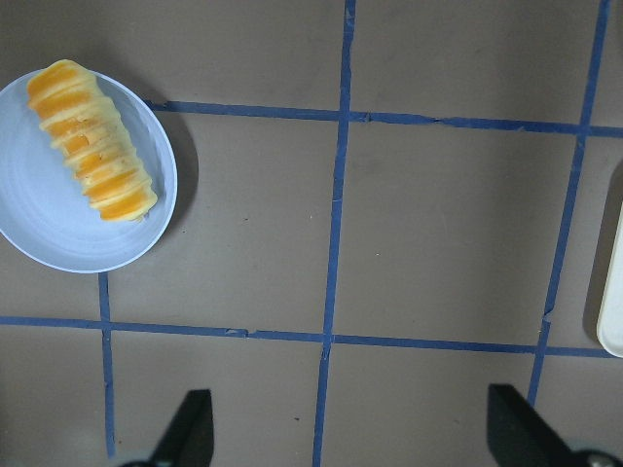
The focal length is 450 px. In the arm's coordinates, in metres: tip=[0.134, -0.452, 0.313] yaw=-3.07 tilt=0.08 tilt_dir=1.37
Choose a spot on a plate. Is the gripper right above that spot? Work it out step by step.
Plate: at (49, 228)
Where the gripper would land: (332, 236)
Gap right in the image ≈ -0.296 m
Gap up in the image ≈ 0.014 m
Image right, in the arm's axes = (cos(yaw), sin(yaw)) = (cos(-3.07), sin(-3.07)) = (-0.997, -0.072)
Image up, in the arm's axes = (-sin(yaw), cos(yaw)) = (0.072, -0.997)
Move = gap right × image right + gap up × image up = -0.296 × (-0.997, -0.072) + 0.014 × (0.072, -0.997) = (0.296, 0.007) m
New position = tip + move = (0.134, -0.452) + (0.296, 0.007) = (0.430, -0.445) m
Length of the move = √(0.296² + 0.007²) = 0.296 m
Lined up (within 0.02 m)? 0.296 ≥ 0.02, so no
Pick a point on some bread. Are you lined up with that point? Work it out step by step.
Bread: at (92, 140)
Where the gripper would land: (332, 236)
Gap right in the image ≈ -0.215 m
Gap up in the image ≈ 0.101 m
Image right, in the arm's axes = (cos(yaw), sin(yaw)) = (cos(-3.07), sin(-3.07)) = (-0.997, -0.072)
Image up, in the arm's axes = (-sin(yaw), cos(yaw)) = (0.072, -0.997)
Move = gap right × image right + gap up × image up = -0.215 × (-0.997, -0.072) + 0.101 × (0.072, -0.997) = (0.222, -0.085) m
New position = tip + move = (0.134, -0.452) + (0.222, -0.085) = (0.356, -0.537) m
Length of the move = √(0.222² + (-0.085)²) = 0.238 m
Lined up (within 0.02 m)? 0.238 ≥ 0.02, so no
